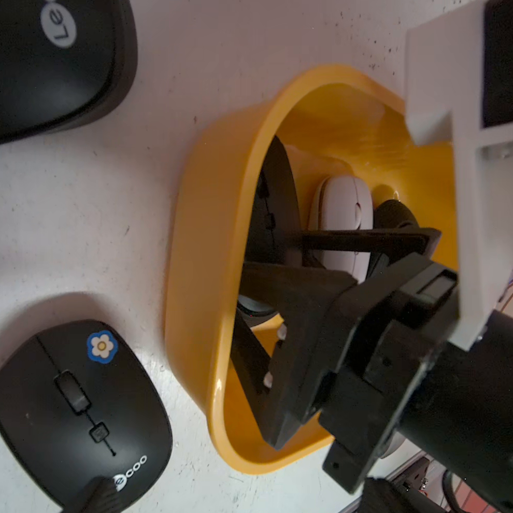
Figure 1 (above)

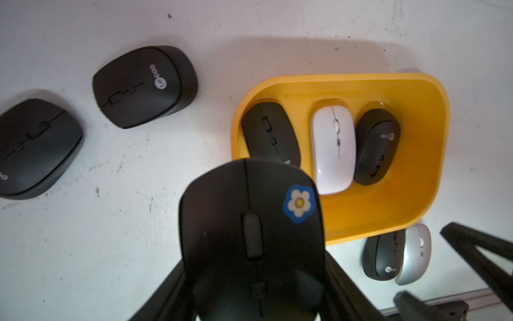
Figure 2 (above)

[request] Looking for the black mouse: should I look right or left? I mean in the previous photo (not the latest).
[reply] Left.
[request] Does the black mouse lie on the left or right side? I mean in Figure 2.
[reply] Left.
